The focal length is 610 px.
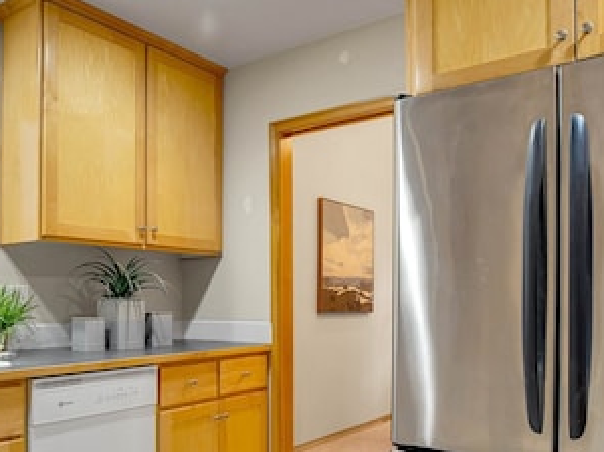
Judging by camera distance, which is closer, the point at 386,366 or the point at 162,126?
the point at 162,126

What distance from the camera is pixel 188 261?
3.58m

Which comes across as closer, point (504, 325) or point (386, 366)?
point (504, 325)

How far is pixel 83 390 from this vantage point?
84.3 inches

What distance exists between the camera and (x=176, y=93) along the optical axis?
3209 mm

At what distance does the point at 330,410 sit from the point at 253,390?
182cm

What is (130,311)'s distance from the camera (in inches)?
113

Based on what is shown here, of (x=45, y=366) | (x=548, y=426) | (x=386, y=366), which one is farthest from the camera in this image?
(x=386, y=366)

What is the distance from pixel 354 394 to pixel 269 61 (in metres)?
2.92

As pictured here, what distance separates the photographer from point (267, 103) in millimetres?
3398

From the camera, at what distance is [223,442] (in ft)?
9.28

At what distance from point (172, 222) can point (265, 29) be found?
1039 mm

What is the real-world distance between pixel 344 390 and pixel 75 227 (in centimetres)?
306

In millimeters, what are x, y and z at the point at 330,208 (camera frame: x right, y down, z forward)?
(185, -115, 4861)

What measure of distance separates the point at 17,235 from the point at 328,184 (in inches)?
111

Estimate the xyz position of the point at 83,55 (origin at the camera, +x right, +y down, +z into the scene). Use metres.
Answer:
(-0.98, -0.75, 2.68)

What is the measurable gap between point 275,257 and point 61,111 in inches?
51.5

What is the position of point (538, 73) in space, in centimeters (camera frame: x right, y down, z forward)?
(61, -39, 182)

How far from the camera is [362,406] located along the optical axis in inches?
206

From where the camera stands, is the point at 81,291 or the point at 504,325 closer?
the point at 504,325

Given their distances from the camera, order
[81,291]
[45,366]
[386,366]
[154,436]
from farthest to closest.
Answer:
[386,366]
[81,291]
[154,436]
[45,366]

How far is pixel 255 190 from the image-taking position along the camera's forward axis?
11.1 feet

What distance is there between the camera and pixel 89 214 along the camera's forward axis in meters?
2.64
